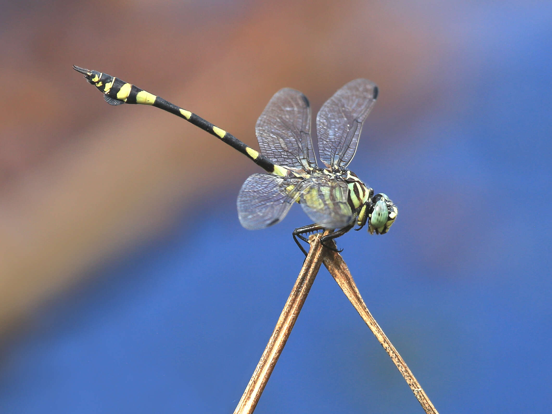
[request] What's the biggest dimension of the dragonfly? [mm]
[reply] approximately 67mm
[request] From the camera, how far is the dragonfly? [mm]
[reply] approximately 124mm
